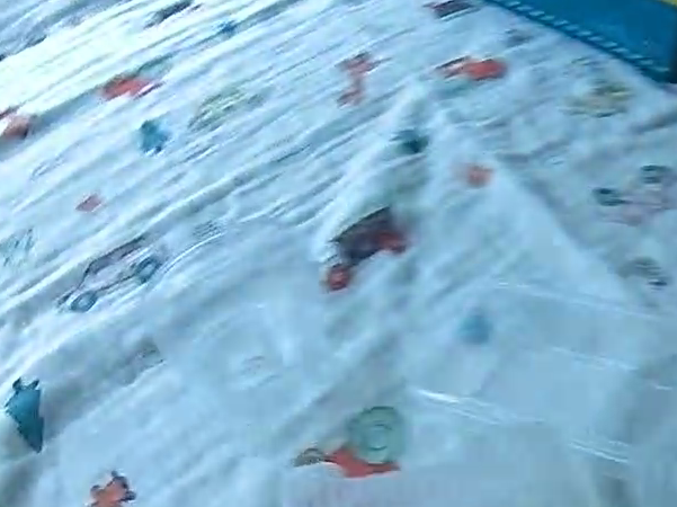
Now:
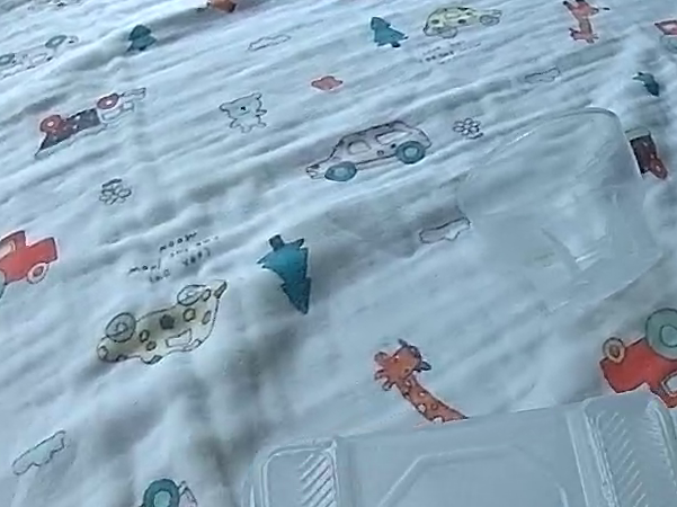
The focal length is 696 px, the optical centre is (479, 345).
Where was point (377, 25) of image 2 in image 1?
[147, 129]
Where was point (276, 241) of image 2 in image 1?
[17, 384]
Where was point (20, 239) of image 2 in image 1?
out of view
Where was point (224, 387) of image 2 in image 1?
out of view
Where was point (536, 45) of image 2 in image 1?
[298, 121]
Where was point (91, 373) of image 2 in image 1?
out of view
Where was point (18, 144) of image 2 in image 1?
out of view
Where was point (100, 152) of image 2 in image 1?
out of view
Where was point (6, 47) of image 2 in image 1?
out of view
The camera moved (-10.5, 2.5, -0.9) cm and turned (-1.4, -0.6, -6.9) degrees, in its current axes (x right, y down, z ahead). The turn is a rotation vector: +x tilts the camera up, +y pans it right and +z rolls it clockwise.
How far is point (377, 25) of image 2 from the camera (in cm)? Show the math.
Match in image 1: (147, 129)
Lens distortion: too large to triangulate
Depth by eye ≈ 33.7 cm
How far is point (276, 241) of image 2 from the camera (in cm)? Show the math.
Match in image 1: (17, 384)
Lens distortion: too large to triangulate
Depth by eye ≈ 23.8 cm
